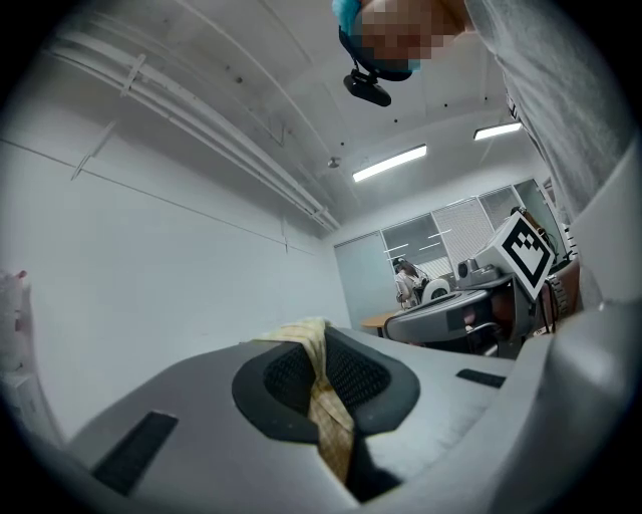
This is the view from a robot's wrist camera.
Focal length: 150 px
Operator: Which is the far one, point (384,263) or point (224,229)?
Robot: Point (384,263).
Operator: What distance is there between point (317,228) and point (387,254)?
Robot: 1.78m.
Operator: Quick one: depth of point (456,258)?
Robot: 2.26m.
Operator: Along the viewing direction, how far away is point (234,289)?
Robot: 1.34m.
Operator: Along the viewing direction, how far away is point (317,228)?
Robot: 3.73m.
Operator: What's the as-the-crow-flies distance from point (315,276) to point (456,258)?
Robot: 2.74m.
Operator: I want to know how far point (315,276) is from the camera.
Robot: 2.83m.
